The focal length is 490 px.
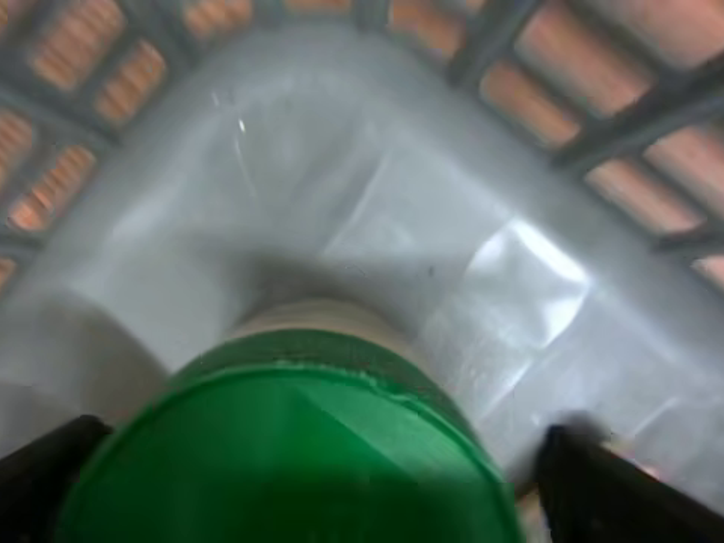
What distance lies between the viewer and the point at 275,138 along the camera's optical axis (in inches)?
5.94

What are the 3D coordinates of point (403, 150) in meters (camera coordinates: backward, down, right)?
(-0.151, -0.037, 0.012)

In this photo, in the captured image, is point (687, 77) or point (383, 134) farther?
point (383, 134)

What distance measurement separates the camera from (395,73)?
14.1 cm

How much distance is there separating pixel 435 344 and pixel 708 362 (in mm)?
80

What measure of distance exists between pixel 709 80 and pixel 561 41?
0.084ft

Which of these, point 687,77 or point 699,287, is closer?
point 687,77

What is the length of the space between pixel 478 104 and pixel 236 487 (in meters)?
0.112

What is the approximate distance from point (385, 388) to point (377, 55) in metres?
0.107

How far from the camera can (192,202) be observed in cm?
15.0

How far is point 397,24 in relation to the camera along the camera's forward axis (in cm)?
12.4

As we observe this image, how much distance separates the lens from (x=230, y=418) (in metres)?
0.062

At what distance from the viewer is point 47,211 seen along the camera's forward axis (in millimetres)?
126

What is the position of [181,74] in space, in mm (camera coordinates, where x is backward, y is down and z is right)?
(-133, -55, -50)

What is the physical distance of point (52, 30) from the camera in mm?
91

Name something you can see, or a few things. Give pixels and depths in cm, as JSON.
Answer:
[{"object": "green cap", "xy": [291, 444], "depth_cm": 6.2}]

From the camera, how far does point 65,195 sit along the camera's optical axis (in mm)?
128

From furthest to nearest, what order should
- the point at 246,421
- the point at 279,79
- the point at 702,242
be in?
1. the point at 279,79
2. the point at 702,242
3. the point at 246,421
